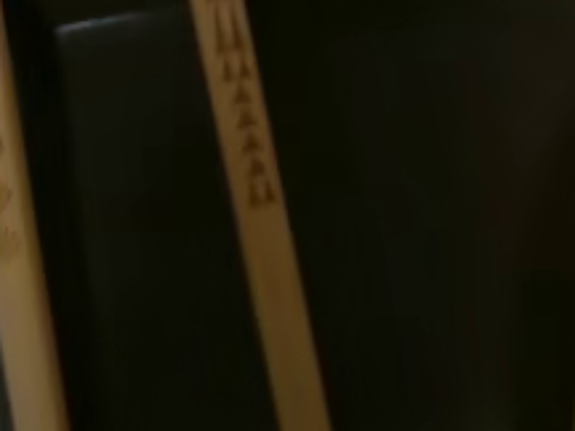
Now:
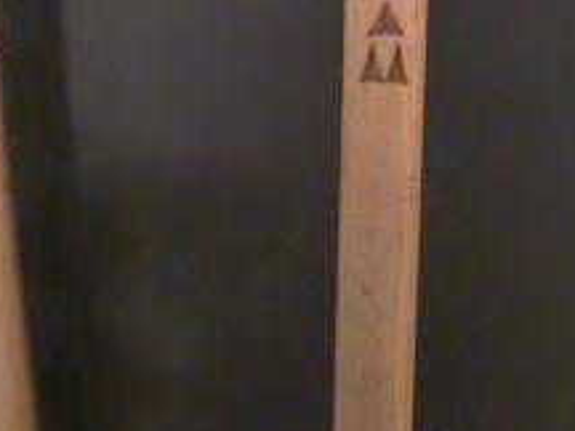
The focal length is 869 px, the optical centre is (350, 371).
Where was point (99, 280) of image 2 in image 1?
[113, 358]
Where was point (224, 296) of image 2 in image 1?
[200, 363]
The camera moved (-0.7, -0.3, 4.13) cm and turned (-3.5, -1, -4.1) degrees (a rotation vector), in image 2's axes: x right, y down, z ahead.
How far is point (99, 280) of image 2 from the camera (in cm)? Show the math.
In image 1: (113, 358)
Lens distortion: small
Corrected for the turn = (113, 358) rotated by (3.5, 1, 4.1) degrees = (132, 289)
Shift in x = 132 - 99 = 33 px
Pixels from centre = 132 - 350 = -218 px
Depth = (focal length * move right - pixels from centre * move ahead) / shift = (869 * (-0.7) - (-218) * 4.13) / 33 = (-608.3 - (-900.34)) / 33 = 292.04 / 33 = 8.8 cm
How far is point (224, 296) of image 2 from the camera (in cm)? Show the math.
In image 1: (200, 363)
Lens distortion: small
Corrected for the turn = (200, 363) rotated by (3.5, 1, 4.1) degrees = (218, 300)
Shift in x = 218 - 224 = -6 px, too small to triangulate
Estimated depth ~ 9.5 cm
